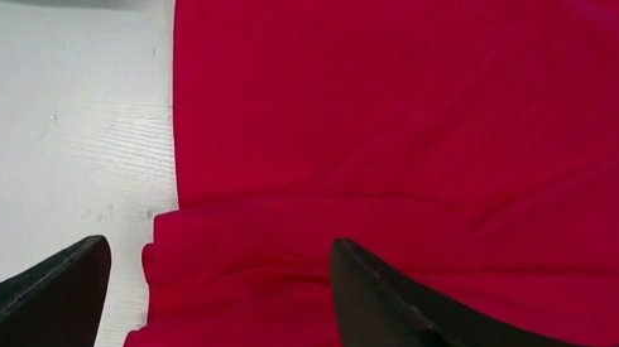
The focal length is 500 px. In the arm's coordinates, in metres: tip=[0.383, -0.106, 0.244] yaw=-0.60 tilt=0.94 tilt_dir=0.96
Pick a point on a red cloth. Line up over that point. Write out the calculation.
Red cloth: pixel (446, 119)
Going straight down, the gripper lands at: (223, 229)
Error right in the picture ≈ 0.162 m
Error up in the picture ≈ 0.080 m
Picture right, in the arm's axes = (cos(yaw), sin(yaw)) = (cos(-0.60), sin(-0.60)) = (0.825, -0.565)
Picture up, in the arm's axes = (-sin(yaw), cos(yaw)) = (0.565, 0.825)
Move = error right × picture right + error up × picture up = 0.162 × (0.825, -0.565) + 0.080 × (0.565, 0.825) = (0.179, -0.026) m
Goal = tip + move = (0.383, -0.106) + (0.179, -0.026) = (0.562, -0.132) m
Length of the move = √(0.179² + (-0.026)²) = 0.181 m
Lined up already (within 0.02 m)? 0.181 ≥ 0.02, so no
